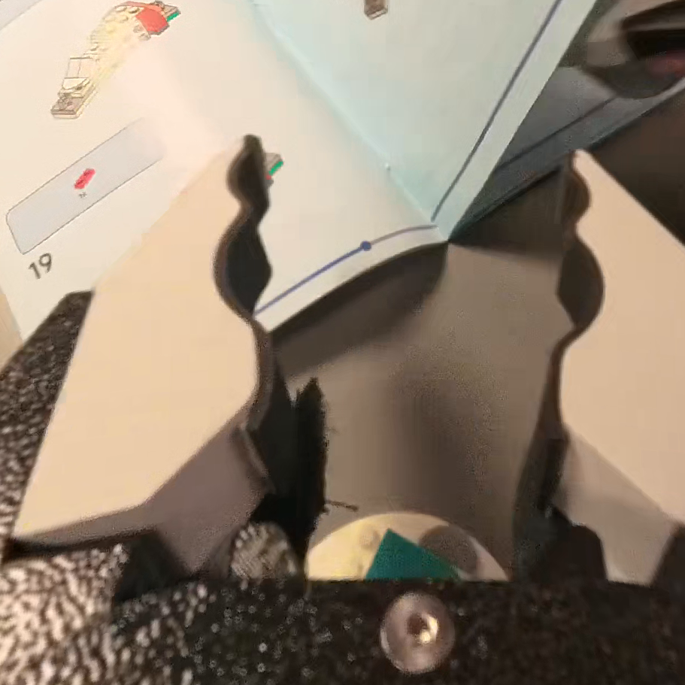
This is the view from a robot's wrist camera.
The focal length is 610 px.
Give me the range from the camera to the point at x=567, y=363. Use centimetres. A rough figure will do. 8 cm
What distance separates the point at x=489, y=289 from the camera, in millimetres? 185 mm
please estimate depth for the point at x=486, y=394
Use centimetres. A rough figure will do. 18 cm
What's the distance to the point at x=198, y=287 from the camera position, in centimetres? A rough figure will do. 9 cm
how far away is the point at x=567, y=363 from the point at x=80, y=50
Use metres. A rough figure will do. 0.21 m
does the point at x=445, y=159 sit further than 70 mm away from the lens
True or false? true
